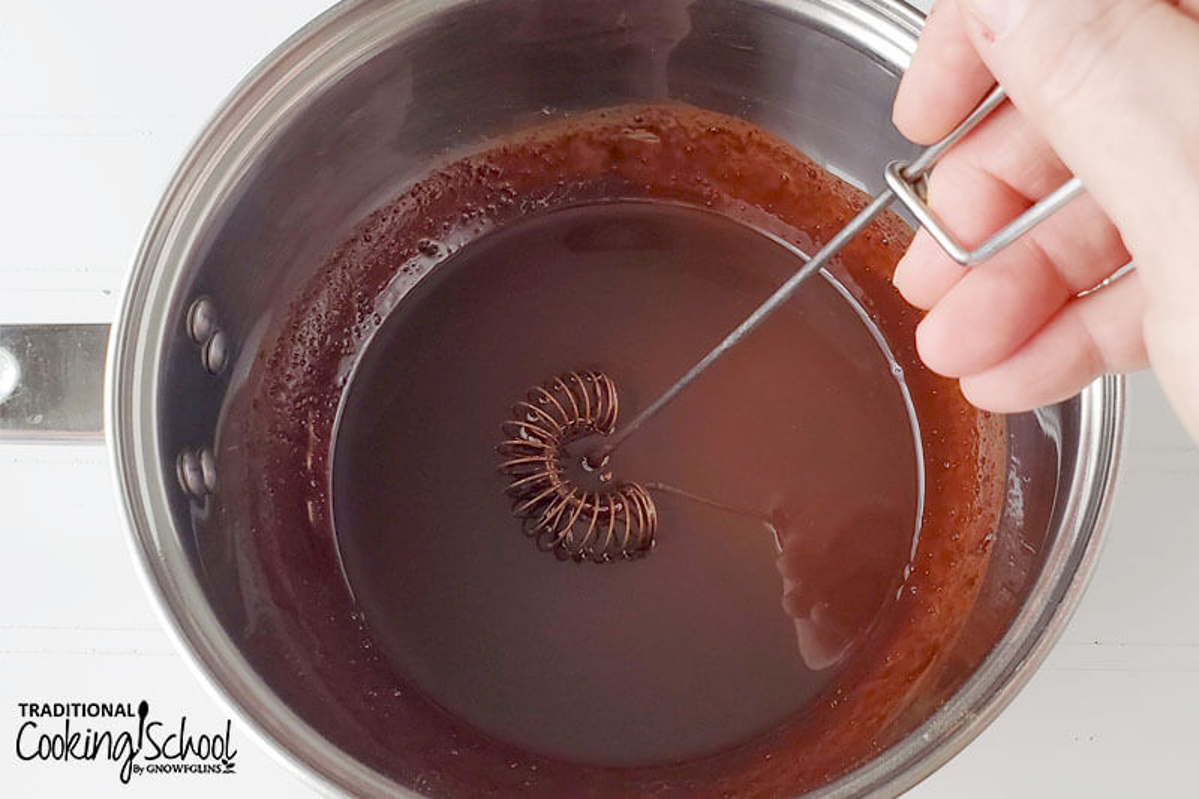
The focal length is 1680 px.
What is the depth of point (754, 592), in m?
0.346
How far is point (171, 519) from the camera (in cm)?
29.8
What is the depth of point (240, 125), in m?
0.312
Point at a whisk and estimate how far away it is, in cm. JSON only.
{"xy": [600, 405], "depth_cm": 35.7}
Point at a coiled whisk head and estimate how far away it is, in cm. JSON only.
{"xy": [553, 484], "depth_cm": 34.9}
